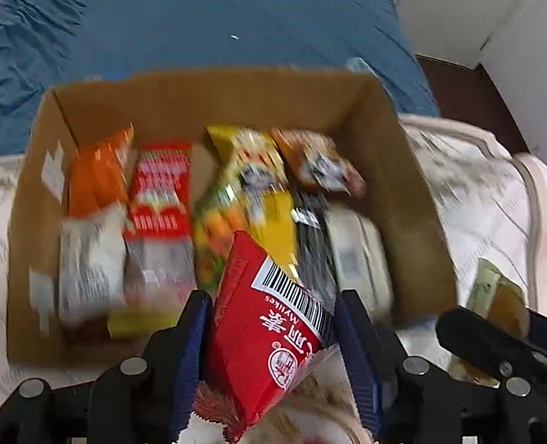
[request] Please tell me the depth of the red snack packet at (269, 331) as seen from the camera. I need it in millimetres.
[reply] Roughly 102 millimetres from the viewpoint.
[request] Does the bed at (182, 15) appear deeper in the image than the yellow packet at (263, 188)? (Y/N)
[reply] Y
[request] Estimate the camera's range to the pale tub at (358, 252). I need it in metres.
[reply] Depth: 0.309 metres.
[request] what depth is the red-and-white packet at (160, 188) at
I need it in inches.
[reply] Close to 12.7 inches.
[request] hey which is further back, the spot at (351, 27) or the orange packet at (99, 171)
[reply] the spot at (351, 27)
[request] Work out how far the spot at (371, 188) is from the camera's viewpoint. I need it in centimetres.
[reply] Its depth is about 36.6 centimetres.
